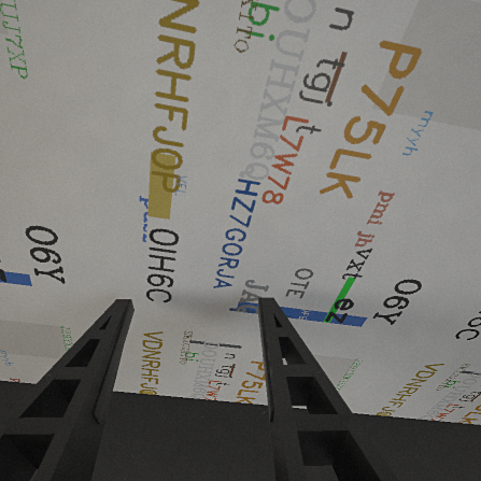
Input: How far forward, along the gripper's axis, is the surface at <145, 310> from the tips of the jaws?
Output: around 0.6 centimetres
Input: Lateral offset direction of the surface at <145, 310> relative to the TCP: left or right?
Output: left
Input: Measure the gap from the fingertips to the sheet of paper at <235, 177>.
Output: around 4.1 centimetres
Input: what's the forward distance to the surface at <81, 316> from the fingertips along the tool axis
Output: around 0.6 centimetres
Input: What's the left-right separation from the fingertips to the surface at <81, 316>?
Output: 4.0 centimetres left
